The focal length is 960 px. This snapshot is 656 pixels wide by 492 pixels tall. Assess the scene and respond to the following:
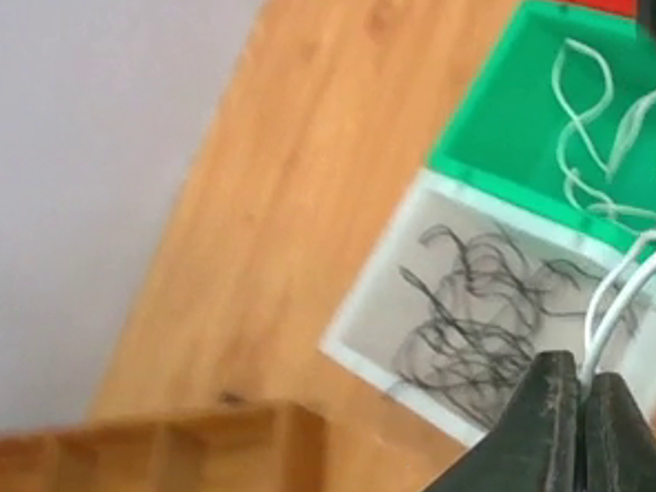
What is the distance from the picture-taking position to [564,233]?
47.6 centimetres

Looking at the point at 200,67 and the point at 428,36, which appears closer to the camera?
the point at 428,36

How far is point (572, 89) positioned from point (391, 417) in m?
0.233

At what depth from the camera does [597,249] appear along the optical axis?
18.12 inches

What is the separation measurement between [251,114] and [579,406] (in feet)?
2.373

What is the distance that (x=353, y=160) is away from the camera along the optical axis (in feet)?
2.376

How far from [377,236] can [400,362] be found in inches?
6.02

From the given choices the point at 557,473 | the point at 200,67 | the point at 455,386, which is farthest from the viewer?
the point at 200,67

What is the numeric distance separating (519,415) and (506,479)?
0.023m

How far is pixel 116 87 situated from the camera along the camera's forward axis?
2.631ft

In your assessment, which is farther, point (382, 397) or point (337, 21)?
point (337, 21)

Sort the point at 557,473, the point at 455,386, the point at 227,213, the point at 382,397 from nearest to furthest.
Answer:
the point at 557,473 → the point at 455,386 → the point at 382,397 → the point at 227,213

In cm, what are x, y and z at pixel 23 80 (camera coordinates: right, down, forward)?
(-20.6, -11.6, 75.4)

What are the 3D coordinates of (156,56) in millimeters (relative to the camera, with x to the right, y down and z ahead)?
(-128, -149, 820)

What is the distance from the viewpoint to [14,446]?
0.714 meters

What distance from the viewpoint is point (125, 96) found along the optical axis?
2.645ft

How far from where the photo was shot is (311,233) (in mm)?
721

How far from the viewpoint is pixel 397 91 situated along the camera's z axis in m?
0.721

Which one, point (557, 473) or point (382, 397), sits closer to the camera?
point (557, 473)

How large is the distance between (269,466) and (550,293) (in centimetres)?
21.9

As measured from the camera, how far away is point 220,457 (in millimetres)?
665

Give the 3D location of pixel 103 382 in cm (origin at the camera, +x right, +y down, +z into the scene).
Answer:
(-16.6, 10.6, 80.9)

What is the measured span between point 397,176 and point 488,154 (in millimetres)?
130
